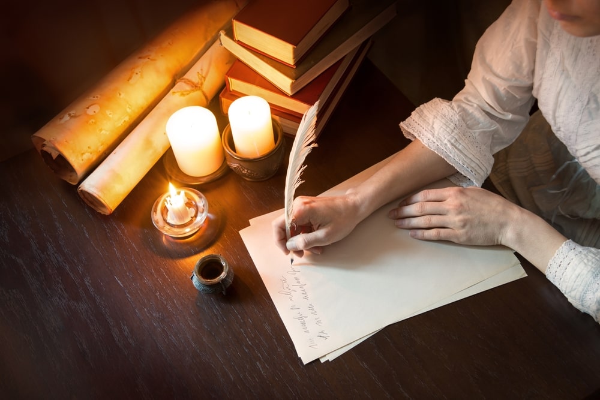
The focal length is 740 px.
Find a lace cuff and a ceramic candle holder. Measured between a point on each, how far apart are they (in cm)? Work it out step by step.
Lace cuff: at (449, 140), depth ~ 105.8 cm
Ceramic candle holder: at (256, 163), depth ~ 104.9 cm
Offset across the image ~ 27.6 cm
Depth offset = 105.8 - 104.9 = 0.9 cm
Total distance = sqrt(offset across the image**2 + depth offset**2) = sqrt(27.6**2 + 0.9**2) = 27.6 cm
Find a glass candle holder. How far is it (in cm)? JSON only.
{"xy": [180, 214], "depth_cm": 101.8}
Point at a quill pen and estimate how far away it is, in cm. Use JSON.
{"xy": [299, 163], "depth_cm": 97.1}
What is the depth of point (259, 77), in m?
1.085
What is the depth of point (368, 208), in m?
1.034
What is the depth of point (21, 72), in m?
1.083
